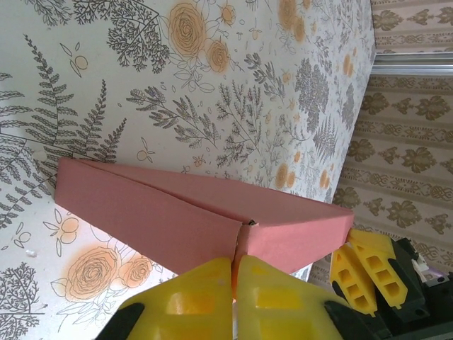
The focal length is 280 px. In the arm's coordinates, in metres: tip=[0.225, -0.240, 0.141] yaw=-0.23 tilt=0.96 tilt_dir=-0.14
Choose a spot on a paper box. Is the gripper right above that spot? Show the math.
Paper box: pixel (185, 221)
Going straight down, the gripper lands at: (166, 239)
Gap right in the picture ≈ 0.004 m
Gap up in the picture ≈ 0.008 m
Picture right, in the arm's axes = (cos(yaw), sin(yaw)) = (cos(-0.23), sin(-0.23)) = (0.974, -0.228)
Picture up, in the arm's axes = (-sin(yaw), cos(yaw)) = (0.228, 0.974)
Move = gap right × picture right + gap up × picture up = 0.004 × (0.974, -0.228) + 0.008 × (0.228, 0.974) = (0.006, 0.007) m
Goal = tip + move = (0.225, -0.240) + (0.006, 0.007) = (0.231, -0.233) m
Distance to move = √(0.006² + 0.007²) = 0.009 m
Lined up (within 0.02 m)? 0.009 < 0.02, so yes
